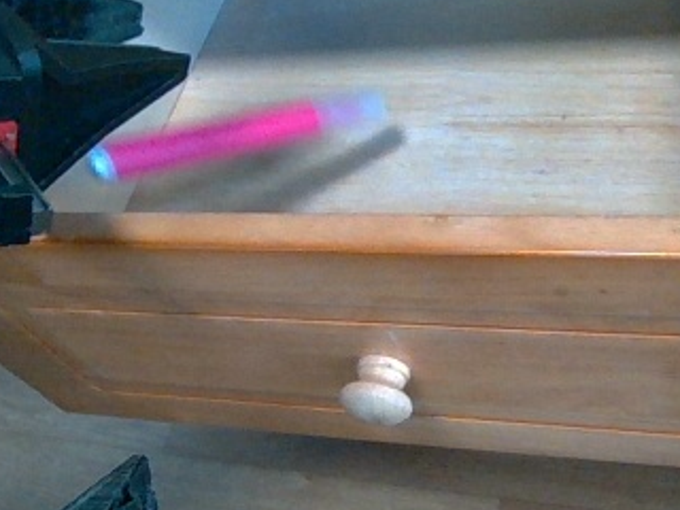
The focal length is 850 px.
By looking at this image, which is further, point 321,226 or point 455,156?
point 455,156

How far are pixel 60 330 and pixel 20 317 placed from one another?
0.050 feet

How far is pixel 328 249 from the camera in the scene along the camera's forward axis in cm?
24.4

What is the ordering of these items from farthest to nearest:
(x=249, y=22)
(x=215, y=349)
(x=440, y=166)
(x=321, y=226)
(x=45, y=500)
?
1. (x=45, y=500)
2. (x=249, y=22)
3. (x=440, y=166)
4. (x=215, y=349)
5. (x=321, y=226)

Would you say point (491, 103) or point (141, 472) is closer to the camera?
point (141, 472)

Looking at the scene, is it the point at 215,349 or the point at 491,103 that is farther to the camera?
the point at 491,103

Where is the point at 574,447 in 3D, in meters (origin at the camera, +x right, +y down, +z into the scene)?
(0.090, 0.074, 0.314)

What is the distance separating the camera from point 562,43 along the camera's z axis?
41.6 cm

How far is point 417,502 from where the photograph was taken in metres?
0.62

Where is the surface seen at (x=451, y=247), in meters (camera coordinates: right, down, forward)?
(0.031, -0.002, 0.230)

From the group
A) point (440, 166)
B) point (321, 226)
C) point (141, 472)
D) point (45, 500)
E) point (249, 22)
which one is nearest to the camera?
point (141, 472)

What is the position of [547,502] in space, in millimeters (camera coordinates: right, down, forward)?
(148, 178, 589)

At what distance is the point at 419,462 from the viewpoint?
638 millimetres

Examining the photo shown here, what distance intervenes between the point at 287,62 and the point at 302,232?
23.9 cm

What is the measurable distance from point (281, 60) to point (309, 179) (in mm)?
91

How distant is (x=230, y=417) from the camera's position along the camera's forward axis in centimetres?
37.2

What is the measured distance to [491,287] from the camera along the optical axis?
23.9 cm

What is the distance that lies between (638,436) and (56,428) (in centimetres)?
59.8

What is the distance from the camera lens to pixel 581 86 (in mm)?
396

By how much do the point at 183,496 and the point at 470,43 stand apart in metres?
0.43

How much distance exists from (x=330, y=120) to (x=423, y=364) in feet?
0.60

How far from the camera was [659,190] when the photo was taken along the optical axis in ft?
1.15

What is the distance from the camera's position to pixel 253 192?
0.42m
